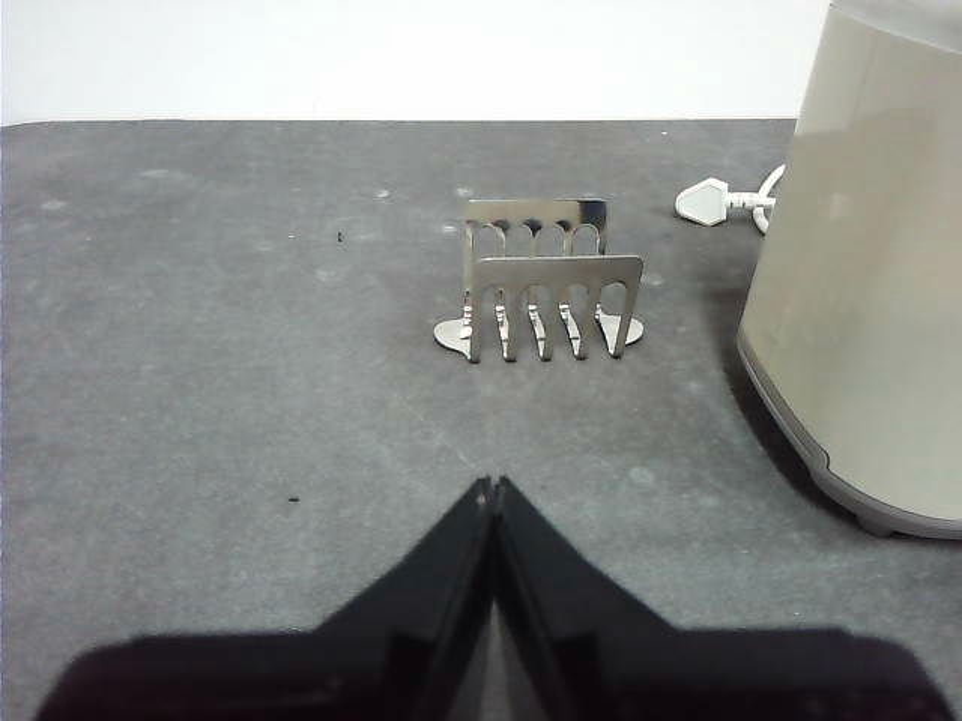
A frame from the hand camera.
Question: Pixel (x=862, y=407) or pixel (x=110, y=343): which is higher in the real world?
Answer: pixel (x=862, y=407)

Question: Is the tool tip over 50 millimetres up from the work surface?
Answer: yes

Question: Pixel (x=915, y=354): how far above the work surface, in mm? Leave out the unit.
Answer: 81

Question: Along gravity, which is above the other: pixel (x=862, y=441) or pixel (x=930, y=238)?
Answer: pixel (x=930, y=238)

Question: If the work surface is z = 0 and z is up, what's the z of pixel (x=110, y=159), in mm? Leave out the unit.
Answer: 0

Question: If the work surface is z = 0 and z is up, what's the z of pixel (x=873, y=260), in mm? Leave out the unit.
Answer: 103

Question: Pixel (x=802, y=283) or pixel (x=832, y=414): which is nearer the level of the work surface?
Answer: pixel (x=832, y=414)

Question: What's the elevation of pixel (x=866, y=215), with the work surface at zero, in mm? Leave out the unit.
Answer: 114

